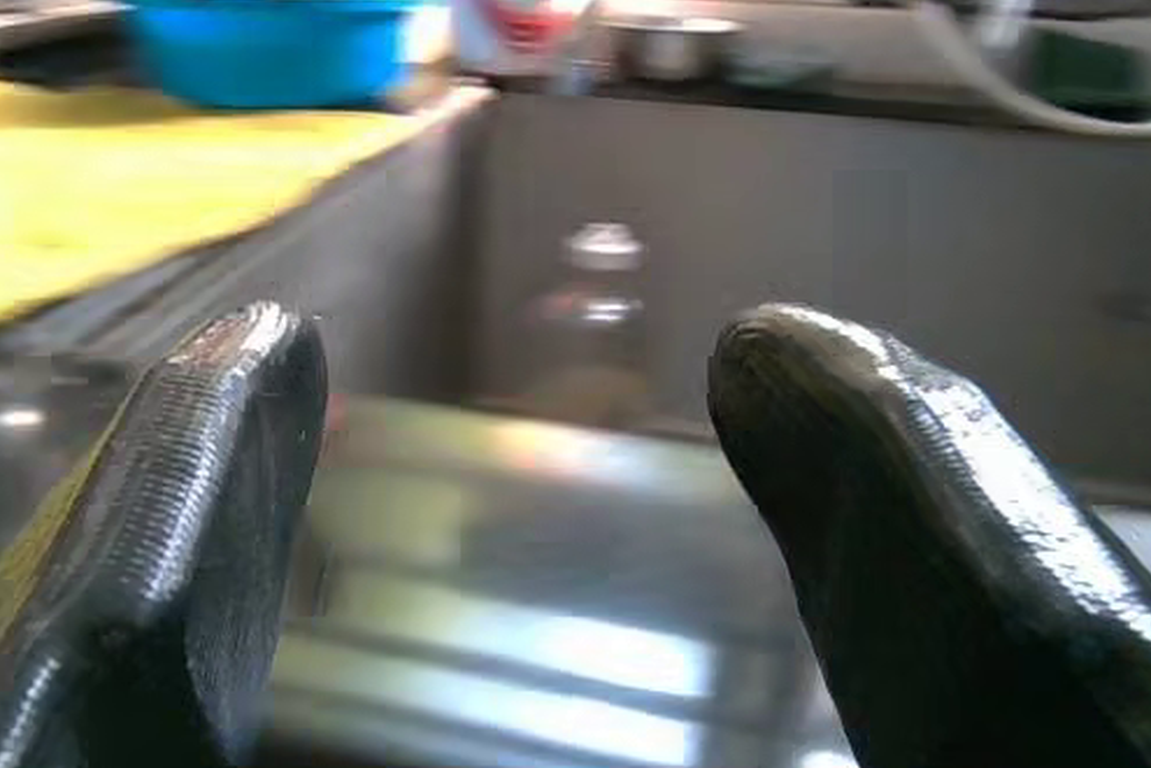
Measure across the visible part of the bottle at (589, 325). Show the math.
True size ≈ 6.5 cm
Endpoints: (531, 325), (642, 325)
Apparent size = 642 - 531 = 111 px
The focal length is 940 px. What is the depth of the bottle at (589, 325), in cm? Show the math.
Depth = focal length × true size / apparent size = 940 × 6.5 / 111 = 55.0 cm
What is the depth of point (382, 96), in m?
0.488
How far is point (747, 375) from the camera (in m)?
0.094
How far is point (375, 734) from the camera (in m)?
0.109
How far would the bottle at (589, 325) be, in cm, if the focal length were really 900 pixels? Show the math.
Depth = focal length × true size / apparent size = 900 × 6.5 / 111 = 52.7 cm
